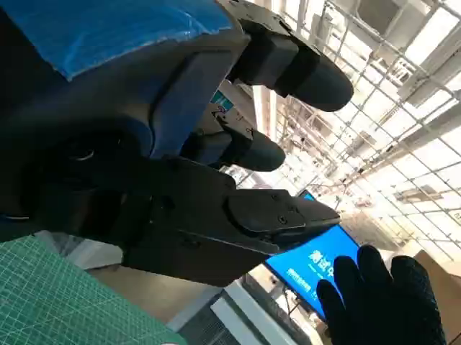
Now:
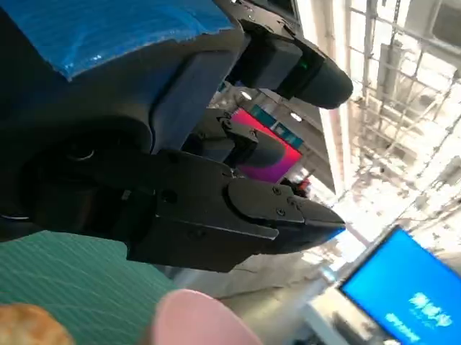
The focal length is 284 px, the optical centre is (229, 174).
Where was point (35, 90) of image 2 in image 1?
on the gripper
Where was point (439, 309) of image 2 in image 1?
[329, 263]
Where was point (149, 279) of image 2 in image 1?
[16, 248]
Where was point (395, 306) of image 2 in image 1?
[296, 262]
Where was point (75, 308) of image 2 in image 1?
out of view
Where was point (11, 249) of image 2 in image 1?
out of view
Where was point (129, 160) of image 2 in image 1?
on the gripper
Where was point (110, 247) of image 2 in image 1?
out of view
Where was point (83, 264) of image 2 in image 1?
out of view
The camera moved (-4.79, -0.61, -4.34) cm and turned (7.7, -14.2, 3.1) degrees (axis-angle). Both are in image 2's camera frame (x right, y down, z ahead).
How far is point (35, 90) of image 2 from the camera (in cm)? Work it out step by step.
Same point in image 1: it moves with the camera, so can't triangulate
Depth ≈ 4.9 cm
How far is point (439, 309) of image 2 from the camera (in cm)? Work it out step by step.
Same point in image 1: (329, 263)
Lens distortion: small
With the camera's turn undone = (329, 263) rotated by (-7.7, 14.2, -3.1) degrees = (434, 314)
Shift in x = 434 - 439 = -5 px, too small to triangulate
Depth ≈ 94.4 cm
